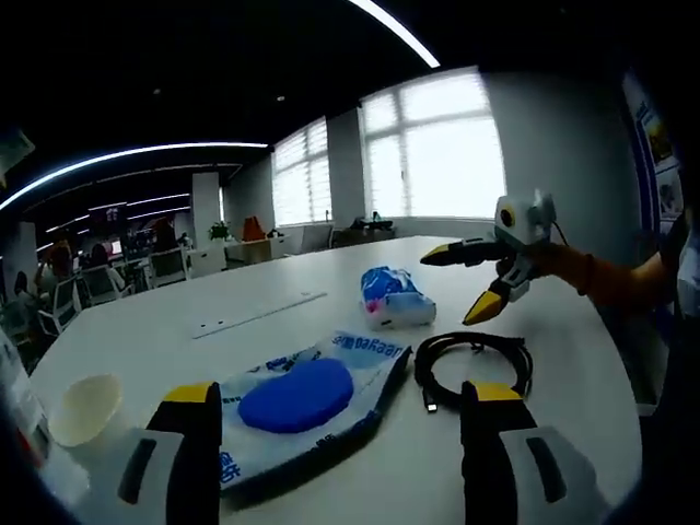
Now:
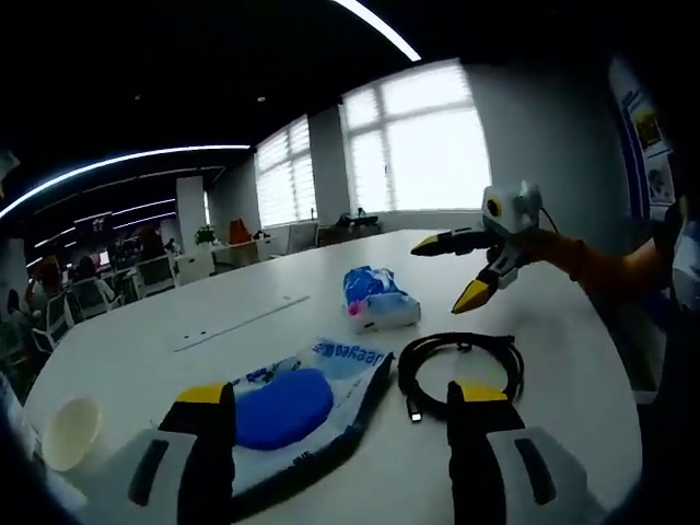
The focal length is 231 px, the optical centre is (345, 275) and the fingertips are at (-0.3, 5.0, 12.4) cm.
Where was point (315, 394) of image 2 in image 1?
[336, 382]
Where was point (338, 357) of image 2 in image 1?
[358, 349]
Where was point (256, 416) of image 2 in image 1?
[276, 401]
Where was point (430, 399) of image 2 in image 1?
[445, 390]
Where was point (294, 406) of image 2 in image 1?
[316, 392]
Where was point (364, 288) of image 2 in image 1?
[382, 287]
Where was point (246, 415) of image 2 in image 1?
[266, 401]
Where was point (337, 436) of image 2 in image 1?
[359, 421]
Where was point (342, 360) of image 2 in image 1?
[362, 352]
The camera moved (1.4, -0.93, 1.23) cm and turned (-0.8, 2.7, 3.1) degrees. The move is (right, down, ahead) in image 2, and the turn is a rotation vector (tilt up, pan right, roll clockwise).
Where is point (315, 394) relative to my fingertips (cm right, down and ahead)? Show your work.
In image 1: (336, 382)
Lens distortion: too large to triangulate
Depth by eye ≈ 17.5 cm
Right of the camera ≈ -2.5 cm
Down from the camera ≈ 10.0 cm
From the fingertips = (right, down, depth) − fingertips = (-2.5, 10.0, 17.5) − (-0.3, 5.0, 12.4) = (-2.2, 5.0, 5.1) cm
Is that point where the fingertips would close? no
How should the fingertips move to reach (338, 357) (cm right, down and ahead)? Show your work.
In image 1: (358, 349)
Lens distortion: too large to triangulate
Depth by eye ≈ 22.4 cm
Right of the camera ≈ -0.7 cm
Down from the camera ≈ 8.3 cm
From the fingertips = (right, down, depth) − fingertips = (-0.7, 8.3, 22.4) − (-0.3, 5.0, 12.4) = (-0.4, 3.3, 10.0) cm
Is that point where the fingertips would close? no
